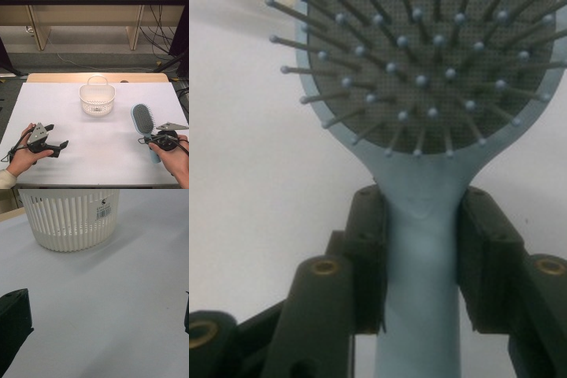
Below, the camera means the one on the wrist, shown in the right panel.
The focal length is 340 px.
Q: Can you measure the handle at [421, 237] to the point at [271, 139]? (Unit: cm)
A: 15.2cm.
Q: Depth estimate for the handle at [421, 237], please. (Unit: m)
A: 0.090m.
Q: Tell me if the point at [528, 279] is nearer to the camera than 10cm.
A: Yes.
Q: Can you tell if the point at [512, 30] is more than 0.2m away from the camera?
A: No.
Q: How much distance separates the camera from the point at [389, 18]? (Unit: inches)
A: 3.1in.
